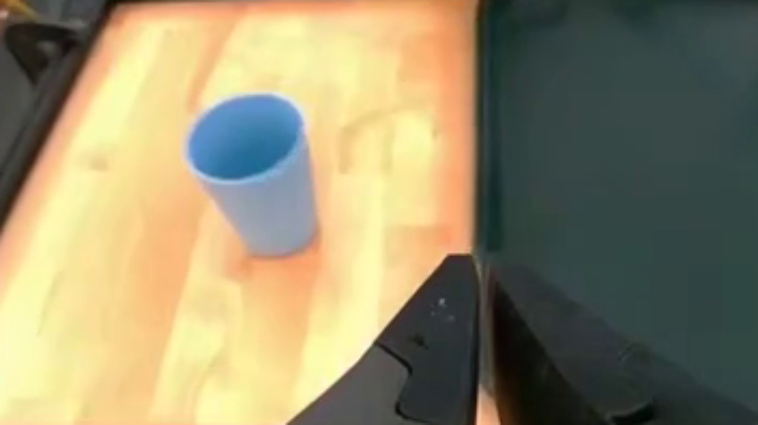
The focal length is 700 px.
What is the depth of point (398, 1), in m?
0.680
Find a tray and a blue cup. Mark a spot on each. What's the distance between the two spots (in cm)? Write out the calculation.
Tray: at (735, 181), depth ≈ 51.0 cm
Blue cup: at (248, 138), depth ≈ 46.6 cm
Gap across the image ≈ 34.9 cm
Depth gap = 51.0 − 46.6 = 4.4 cm
Total distance = √(gap across the image² + depth gap²) = √(34.9² + 4.4²) = 35.2 cm
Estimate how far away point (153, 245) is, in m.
0.519
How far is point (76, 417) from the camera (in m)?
0.438
